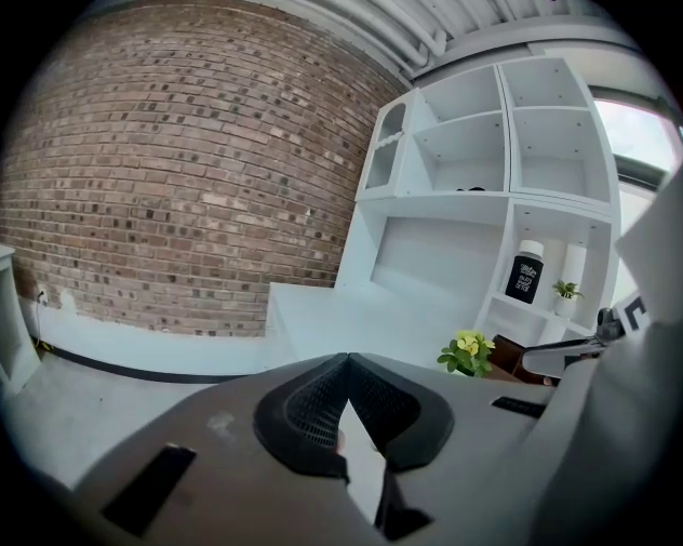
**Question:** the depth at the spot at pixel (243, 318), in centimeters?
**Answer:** 82.4 centimeters.

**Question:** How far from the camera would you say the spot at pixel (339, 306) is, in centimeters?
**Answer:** 67.6 centimeters.

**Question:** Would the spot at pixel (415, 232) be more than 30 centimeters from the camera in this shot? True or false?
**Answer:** True.

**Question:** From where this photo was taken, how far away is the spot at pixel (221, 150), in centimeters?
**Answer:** 54.2 centimeters.

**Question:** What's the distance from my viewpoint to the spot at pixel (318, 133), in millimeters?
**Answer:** 729 millimeters.

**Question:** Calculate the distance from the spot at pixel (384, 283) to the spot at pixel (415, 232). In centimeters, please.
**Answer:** 35.0 centimeters.

